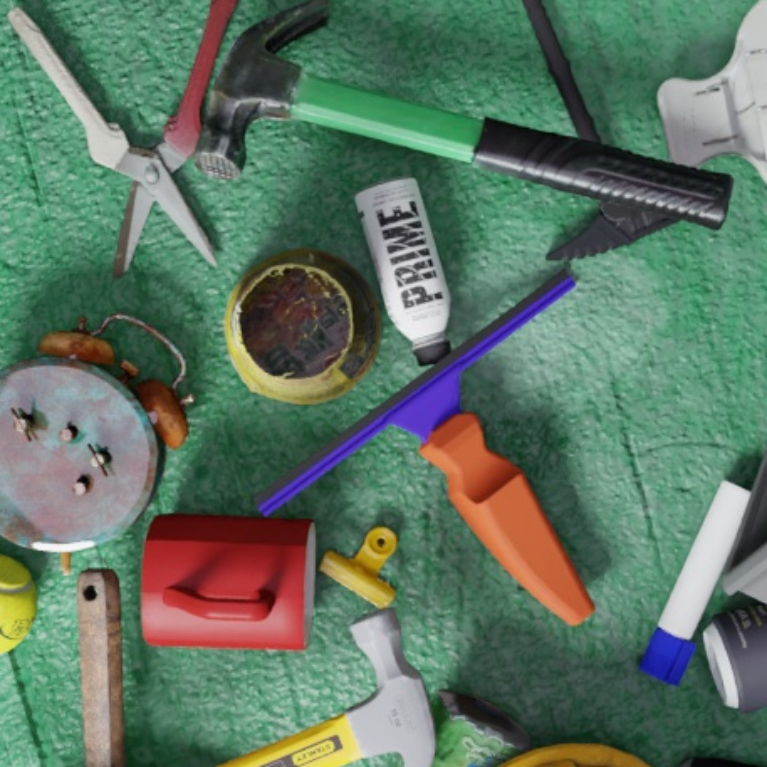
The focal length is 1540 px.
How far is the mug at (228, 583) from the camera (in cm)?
93.6
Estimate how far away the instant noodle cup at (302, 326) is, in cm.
93.1
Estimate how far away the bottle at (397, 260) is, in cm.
96.5
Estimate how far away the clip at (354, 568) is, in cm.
98.9
